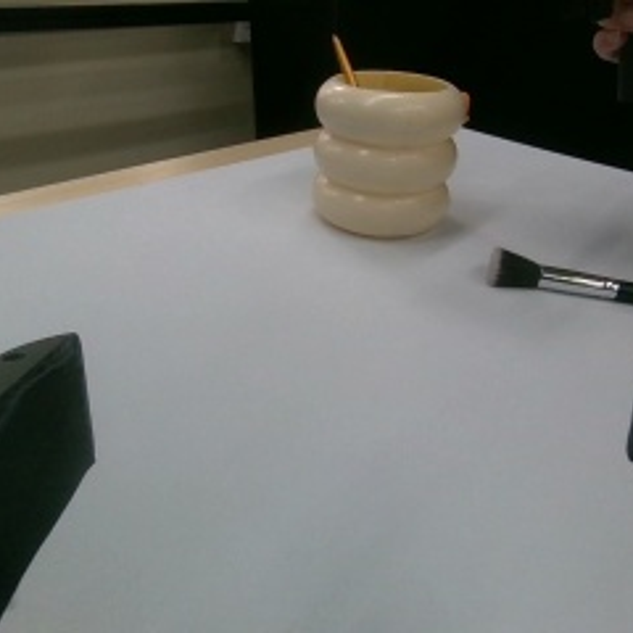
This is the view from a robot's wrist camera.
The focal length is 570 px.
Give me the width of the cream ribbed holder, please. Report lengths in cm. 9.6 cm
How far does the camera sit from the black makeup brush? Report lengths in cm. 34.4 cm
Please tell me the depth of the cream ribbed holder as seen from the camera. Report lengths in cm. 37.5 cm
